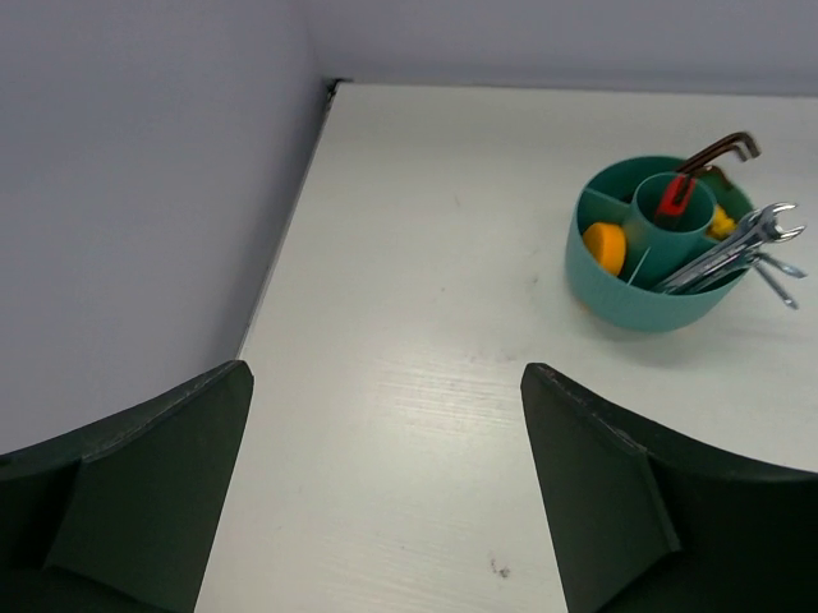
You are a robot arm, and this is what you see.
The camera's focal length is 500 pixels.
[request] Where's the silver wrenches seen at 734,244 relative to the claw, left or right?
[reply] right
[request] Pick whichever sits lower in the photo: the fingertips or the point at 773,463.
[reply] the point at 773,463
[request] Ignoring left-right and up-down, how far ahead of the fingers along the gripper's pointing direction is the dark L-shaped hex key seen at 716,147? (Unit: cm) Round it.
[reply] approx. 31 cm
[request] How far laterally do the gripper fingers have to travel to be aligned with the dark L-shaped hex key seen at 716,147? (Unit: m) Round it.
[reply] right by 0.28 m
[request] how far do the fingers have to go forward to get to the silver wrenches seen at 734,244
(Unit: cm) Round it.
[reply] approx. 21 cm
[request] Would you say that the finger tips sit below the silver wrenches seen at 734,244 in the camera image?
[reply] yes
